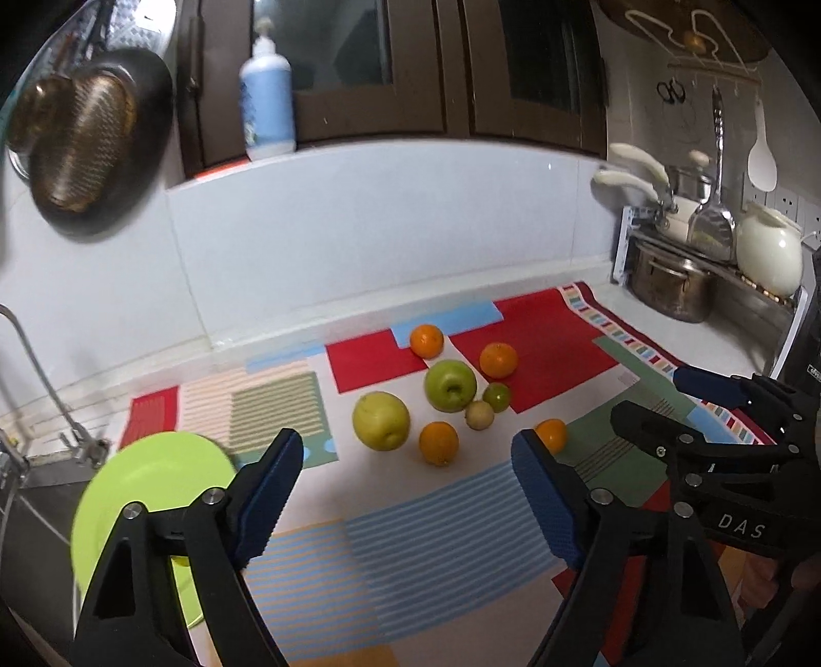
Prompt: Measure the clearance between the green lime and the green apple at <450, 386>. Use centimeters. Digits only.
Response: 0.9

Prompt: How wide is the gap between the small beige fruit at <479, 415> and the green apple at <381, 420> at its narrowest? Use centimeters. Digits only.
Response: 5.2

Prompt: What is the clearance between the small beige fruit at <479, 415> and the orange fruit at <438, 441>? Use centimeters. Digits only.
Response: 2.6

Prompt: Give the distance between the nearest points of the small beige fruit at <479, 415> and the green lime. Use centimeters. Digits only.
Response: 1.2

